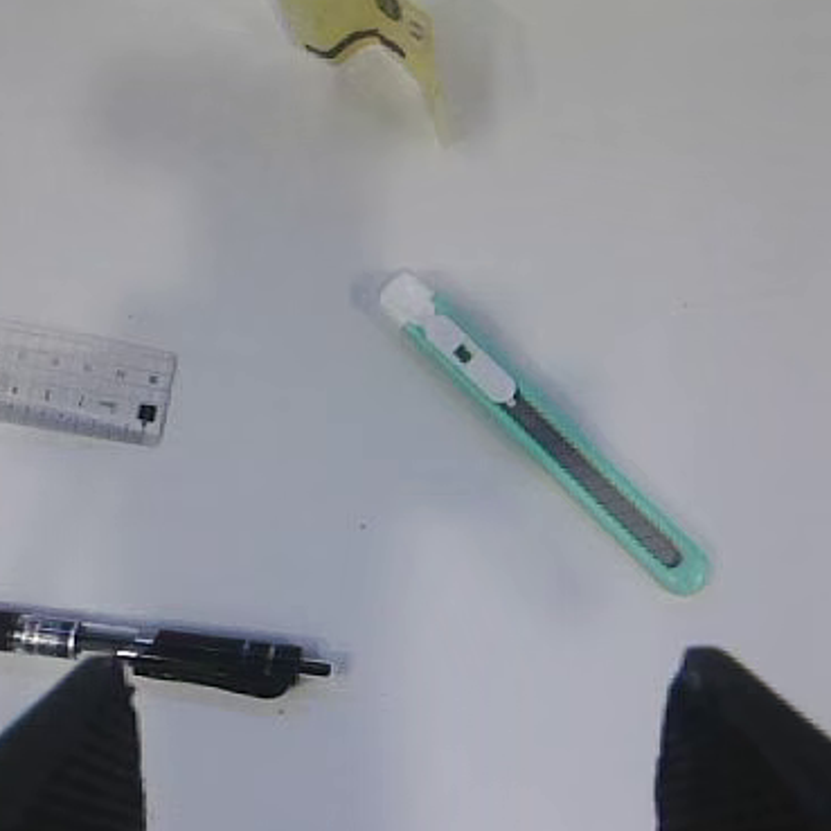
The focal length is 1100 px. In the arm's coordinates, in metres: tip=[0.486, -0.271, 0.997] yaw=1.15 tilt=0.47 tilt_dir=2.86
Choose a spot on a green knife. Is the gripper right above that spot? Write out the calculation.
Green knife: at (543, 429)
Where the gripper would land: (428, 566)
Gap right in the picture ≈ 0.034 m
Gap up in the picture ≈ 0.041 m
Picture right, in the arm's axes = (cos(yaw), sin(yaw)) = (cos(1.15), sin(1.15)) = (0.408, 0.913)
Picture up, in the arm's axes = (-sin(yaw), cos(yaw)) = (-0.913, 0.408)
Move = gap right · picture right + gap up · picture up = 0.034 · (0.408, 0.913) + 0.041 · (-0.913, 0.408) = (-0.024, 0.048) m
Goal = tip + move = (0.486, -0.271) + (-0.024, 0.048) = (0.462, -0.223) m
Length of the move = √((-0.024)² + 0.048²) = 0.054 m
Lined up (within 0.02 m)? 0.054 ≥ 0.02, so no
